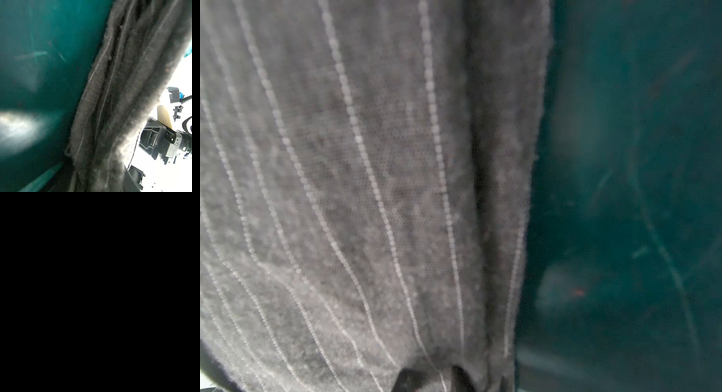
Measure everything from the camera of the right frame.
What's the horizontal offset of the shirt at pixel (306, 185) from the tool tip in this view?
In the left-right direction, the shirt at pixel (306, 185) is displaced from the claw by 2.5 cm to the left.
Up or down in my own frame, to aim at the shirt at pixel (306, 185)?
Judging by the wrist camera, the tool tip reaches alignment with the shirt at pixel (306, 185) by moving up.
